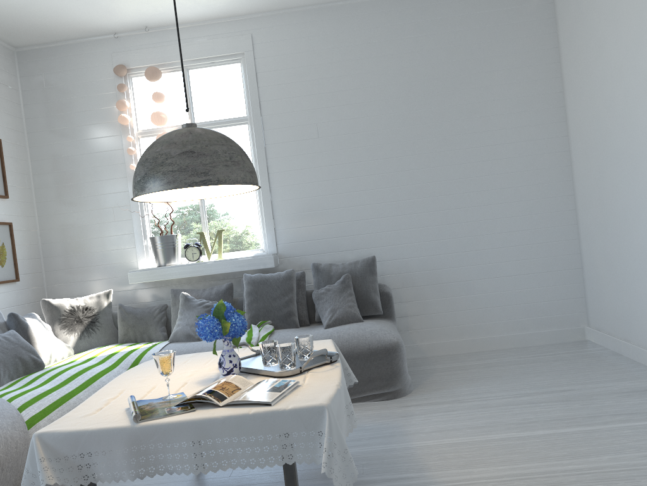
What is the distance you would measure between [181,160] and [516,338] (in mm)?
4366

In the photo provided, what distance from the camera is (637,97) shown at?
13.8 feet

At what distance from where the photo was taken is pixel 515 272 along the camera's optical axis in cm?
568

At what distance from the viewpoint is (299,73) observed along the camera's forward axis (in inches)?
226

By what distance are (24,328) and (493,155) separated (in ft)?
14.9

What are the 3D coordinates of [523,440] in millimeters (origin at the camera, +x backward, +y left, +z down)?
(-3284, -1172, 1098)

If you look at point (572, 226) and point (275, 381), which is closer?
point (275, 381)

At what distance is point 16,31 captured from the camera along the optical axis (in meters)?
5.49

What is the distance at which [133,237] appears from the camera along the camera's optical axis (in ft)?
19.4

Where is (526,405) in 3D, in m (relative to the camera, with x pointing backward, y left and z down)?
(-3.88, -1.41, 1.06)

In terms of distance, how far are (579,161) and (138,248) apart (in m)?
4.51

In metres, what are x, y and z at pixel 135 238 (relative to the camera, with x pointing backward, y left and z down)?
(-5.89, 1.98, -0.16)

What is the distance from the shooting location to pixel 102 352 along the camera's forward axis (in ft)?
16.1

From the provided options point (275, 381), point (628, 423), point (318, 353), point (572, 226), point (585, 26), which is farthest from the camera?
point (572, 226)

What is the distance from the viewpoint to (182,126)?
262 centimetres

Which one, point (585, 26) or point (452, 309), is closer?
point (585, 26)

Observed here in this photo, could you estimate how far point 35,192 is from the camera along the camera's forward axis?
234 inches

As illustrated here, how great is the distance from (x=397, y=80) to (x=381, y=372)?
3.00 m

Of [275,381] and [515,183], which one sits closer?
[275,381]

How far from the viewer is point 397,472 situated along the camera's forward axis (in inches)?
120

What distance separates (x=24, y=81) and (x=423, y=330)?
4.93 m

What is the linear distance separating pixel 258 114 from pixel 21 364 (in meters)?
3.19

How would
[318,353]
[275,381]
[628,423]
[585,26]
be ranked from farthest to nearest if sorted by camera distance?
1. [585,26]
2. [628,423]
3. [318,353]
4. [275,381]
